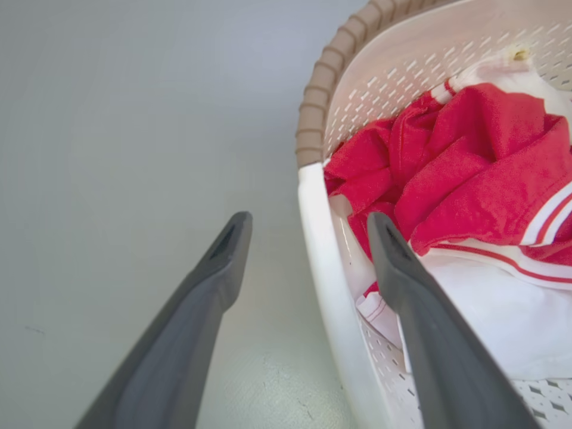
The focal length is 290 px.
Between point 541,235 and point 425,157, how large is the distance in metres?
0.079

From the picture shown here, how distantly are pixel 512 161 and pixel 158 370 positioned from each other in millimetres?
196

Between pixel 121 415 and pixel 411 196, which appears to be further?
pixel 411 196

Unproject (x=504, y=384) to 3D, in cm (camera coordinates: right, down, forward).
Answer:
(3.9, 3.1, 5.0)

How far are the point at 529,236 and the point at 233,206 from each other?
20.9cm

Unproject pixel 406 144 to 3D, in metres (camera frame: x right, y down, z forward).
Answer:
(0.081, -0.048, 0.192)

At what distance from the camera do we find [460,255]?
176 millimetres

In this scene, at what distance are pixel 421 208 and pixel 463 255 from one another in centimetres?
3.8

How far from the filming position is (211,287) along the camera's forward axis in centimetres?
7.8

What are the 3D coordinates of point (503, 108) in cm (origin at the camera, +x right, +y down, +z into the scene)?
(12.9, -6.3, 16.2)

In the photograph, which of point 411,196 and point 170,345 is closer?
point 170,345

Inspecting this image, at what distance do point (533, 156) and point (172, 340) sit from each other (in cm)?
20.3

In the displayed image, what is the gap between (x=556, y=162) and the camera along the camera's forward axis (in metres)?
0.159

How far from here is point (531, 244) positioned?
15.6cm

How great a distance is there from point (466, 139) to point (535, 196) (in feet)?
0.168

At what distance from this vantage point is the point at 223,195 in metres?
0.258

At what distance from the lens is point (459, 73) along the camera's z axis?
0.179 meters

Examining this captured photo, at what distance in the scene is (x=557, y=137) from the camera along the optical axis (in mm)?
161

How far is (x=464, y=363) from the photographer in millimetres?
54

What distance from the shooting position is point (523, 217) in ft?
0.506
